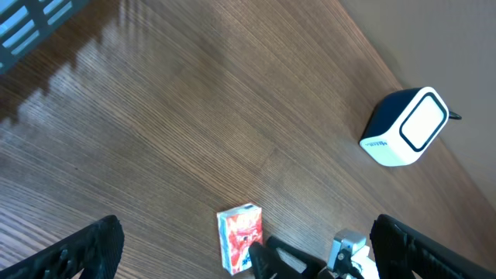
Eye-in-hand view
**What is the forward (approach-axis) distance from the jaw tips to the red packet? Give it in centimeters. A rough figure will do.**
16

**The gripper needs to line up with the red packet; what side-to-side move does that take? Give it in centimeters. A rough figure will do.**
1 left

